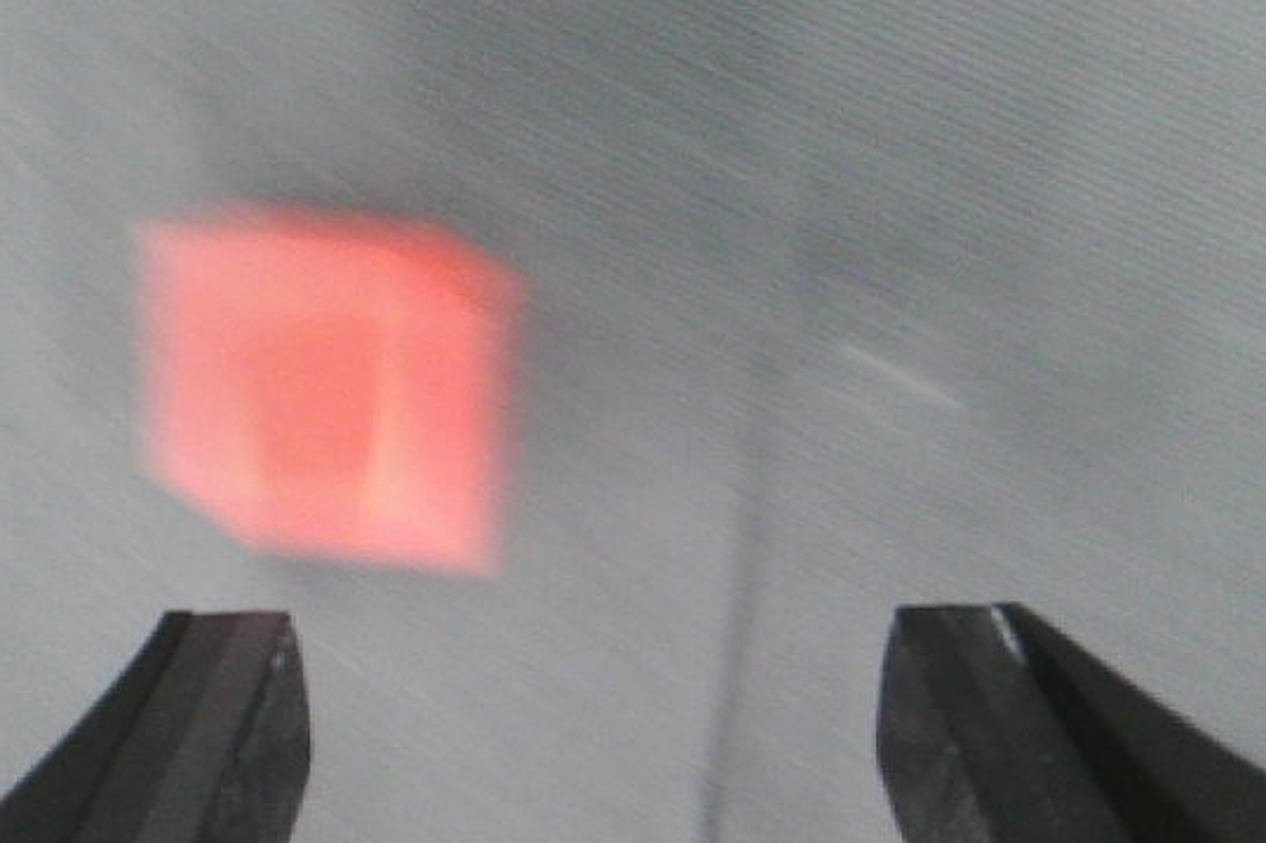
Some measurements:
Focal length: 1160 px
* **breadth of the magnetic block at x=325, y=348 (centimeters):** 6
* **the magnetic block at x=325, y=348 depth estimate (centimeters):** 14
